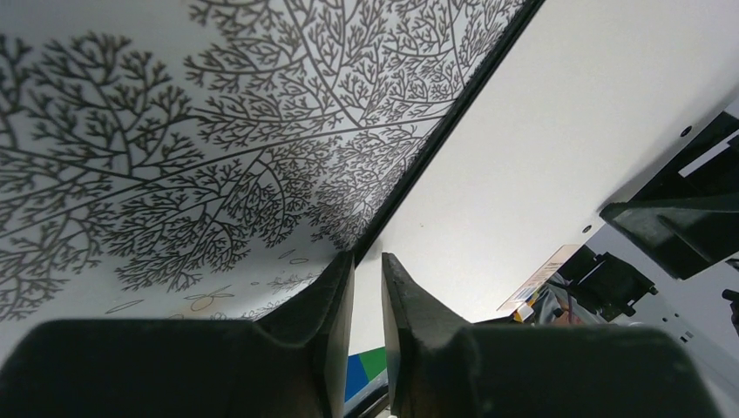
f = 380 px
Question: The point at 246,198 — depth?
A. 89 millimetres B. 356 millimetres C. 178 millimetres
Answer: A.

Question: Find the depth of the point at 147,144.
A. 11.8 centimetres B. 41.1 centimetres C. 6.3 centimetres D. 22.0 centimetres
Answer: C.

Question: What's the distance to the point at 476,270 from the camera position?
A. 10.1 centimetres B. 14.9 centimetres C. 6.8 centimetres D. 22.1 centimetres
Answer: D.

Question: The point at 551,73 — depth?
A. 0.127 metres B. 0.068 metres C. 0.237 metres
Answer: A.

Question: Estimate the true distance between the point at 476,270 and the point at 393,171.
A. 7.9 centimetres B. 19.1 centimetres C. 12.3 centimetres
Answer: C.

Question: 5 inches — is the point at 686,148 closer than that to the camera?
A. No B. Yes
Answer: A.

